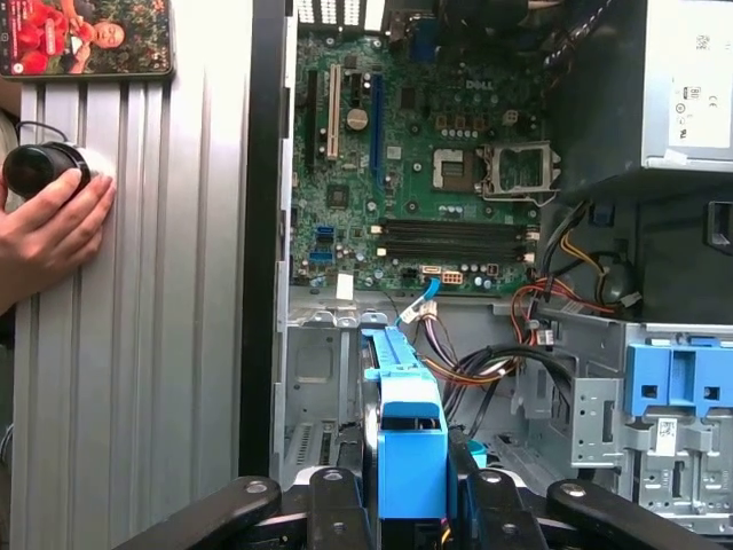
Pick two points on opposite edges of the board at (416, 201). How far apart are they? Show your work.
Physical size ≈ 22.9 cm
Edges: (413, 288), (423, 50)
Size in the image = sqrt((423 - 413)^2 + (288 - 50)^2) = 238 px
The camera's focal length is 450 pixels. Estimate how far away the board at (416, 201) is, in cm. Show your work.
Depth = focal length * physical size / size in the image = 450 * 22.9 / 238 = 43.3 cm
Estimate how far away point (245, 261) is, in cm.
27.6
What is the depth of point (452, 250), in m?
0.44
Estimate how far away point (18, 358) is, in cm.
43.5
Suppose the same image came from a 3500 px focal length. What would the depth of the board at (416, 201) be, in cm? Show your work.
Depth = focal length * physical size / size in the image = 3500 * 22.9 / 238 = 336.8 cm
